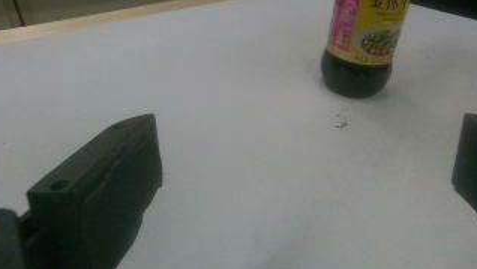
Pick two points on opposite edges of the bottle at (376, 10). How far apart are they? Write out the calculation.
True size ~ 5.7 cm
Edges: (334, 2), (403, 16)
Size in pixels = sqrt((403 - 334)**2 + (16 - 2)**2) = 70 px
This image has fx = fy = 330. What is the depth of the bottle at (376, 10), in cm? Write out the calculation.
Distance from the camera = focal length * true size / size in pixels = 330 * 5.7 / 70 = 26.9 cm
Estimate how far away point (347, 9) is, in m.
0.268
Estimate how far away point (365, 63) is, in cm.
28.2
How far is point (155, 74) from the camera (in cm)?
30.3
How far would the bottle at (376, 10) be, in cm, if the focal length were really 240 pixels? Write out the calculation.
Distance from the camera = focal length * true size / size in pixels = 240 * 5.7 / 70 = 19.5 cm
